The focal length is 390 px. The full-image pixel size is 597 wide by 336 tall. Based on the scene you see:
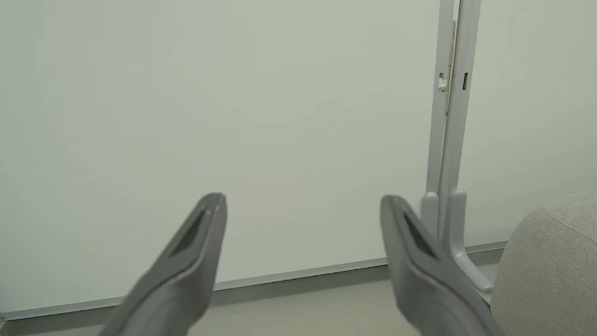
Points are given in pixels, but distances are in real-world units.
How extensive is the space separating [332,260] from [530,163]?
0.507 meters

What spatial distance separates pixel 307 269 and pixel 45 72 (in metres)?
0.635

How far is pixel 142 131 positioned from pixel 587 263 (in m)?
0.714

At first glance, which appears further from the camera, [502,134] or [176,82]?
[502,134]

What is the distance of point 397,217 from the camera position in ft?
0.318

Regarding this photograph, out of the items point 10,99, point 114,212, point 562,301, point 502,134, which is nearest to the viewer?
point 562,301

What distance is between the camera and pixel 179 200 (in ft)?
2.494

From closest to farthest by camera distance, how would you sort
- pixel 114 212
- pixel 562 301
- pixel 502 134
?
pixel 562 301 < pixel 114 212 < pixel 502 134

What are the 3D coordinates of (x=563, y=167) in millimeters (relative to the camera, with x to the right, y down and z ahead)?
(628, -1, 919)

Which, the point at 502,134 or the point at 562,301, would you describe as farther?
the point at 502,134

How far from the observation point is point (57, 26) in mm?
623

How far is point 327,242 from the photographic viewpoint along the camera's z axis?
33.88 inches

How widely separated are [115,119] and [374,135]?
497 mm

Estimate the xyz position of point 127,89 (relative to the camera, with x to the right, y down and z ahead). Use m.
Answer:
(-0.297, -0.138, 0.676)

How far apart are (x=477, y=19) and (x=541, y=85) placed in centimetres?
21.9

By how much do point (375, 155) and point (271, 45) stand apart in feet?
1.004

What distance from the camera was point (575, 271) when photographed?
49.8cm

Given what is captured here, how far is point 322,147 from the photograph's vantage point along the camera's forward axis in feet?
2.584

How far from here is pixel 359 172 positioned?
822mm

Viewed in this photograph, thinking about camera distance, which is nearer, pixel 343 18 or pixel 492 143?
pixel 343 18

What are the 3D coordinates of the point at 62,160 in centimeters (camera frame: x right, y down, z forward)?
(-42.5, -1.4, 69.0)

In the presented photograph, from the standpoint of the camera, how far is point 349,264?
0.890 metres

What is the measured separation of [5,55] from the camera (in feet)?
2.029
